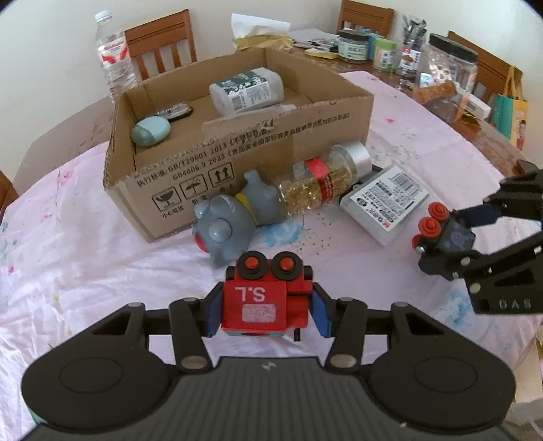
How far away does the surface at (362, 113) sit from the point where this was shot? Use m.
0.215 m

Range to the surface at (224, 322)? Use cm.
12.5 cm

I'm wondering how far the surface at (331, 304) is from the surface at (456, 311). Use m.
0.142 m

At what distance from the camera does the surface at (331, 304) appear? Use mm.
109 mm

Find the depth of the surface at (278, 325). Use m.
0.125 m

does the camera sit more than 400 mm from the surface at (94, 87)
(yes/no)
yes

